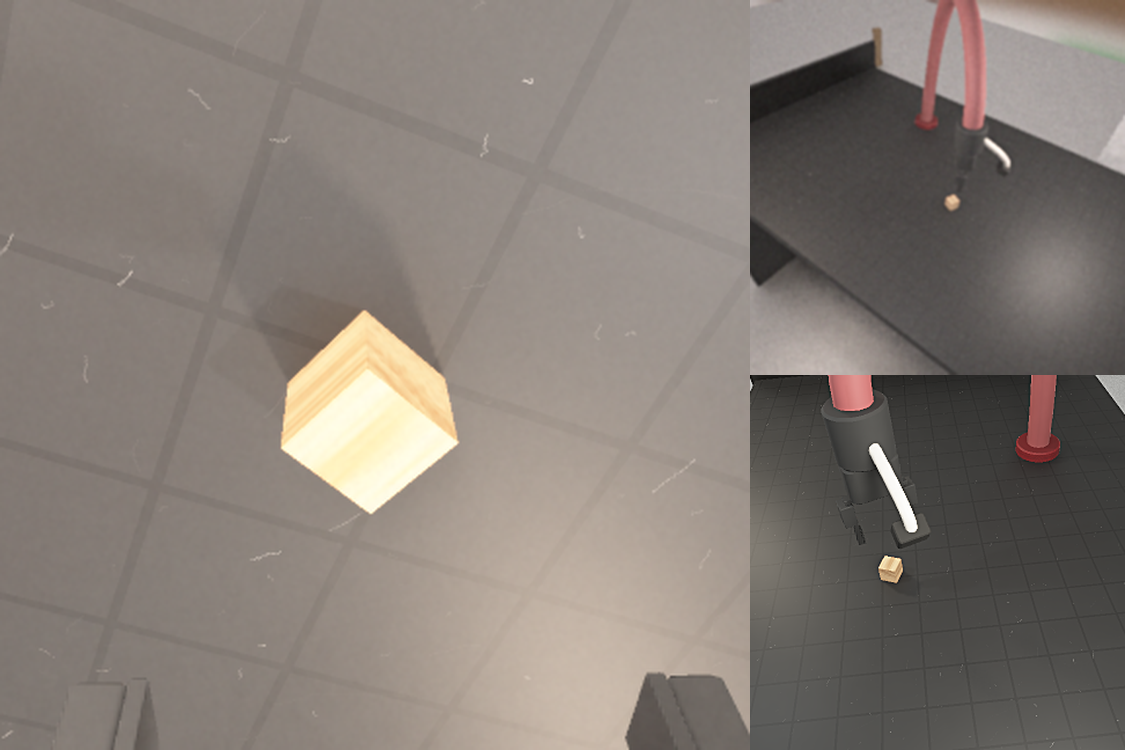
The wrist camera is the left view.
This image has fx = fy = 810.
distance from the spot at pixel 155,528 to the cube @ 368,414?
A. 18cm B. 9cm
B
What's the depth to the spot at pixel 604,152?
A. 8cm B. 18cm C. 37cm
B
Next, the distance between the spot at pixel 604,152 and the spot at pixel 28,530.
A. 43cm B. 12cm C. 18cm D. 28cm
C
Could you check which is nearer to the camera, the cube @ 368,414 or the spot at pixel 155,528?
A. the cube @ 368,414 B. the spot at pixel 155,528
A
